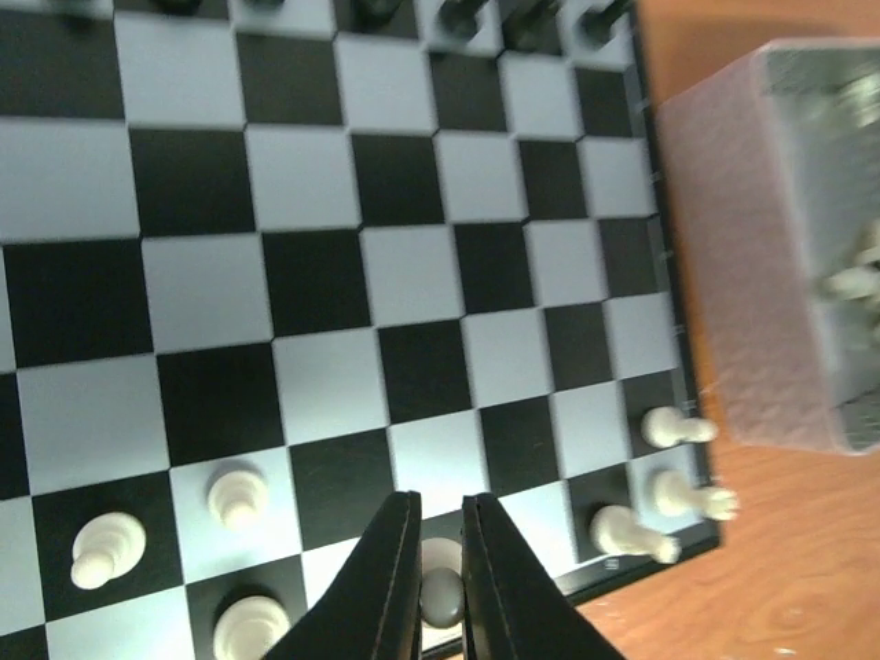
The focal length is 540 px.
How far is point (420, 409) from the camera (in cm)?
17.5
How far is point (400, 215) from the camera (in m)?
0.18
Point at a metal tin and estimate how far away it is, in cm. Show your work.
Location: (770, 248)
Opposite edges: (769, 43), (769, 444)
Apparent size = 444 - 43 = 401 px
Physical size ≈ 16.8 cm
Distance from the camera = focal length · physical size / apparent size = 540 · 16.8 / 401 = 22.6 cm
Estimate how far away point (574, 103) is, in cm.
21.2
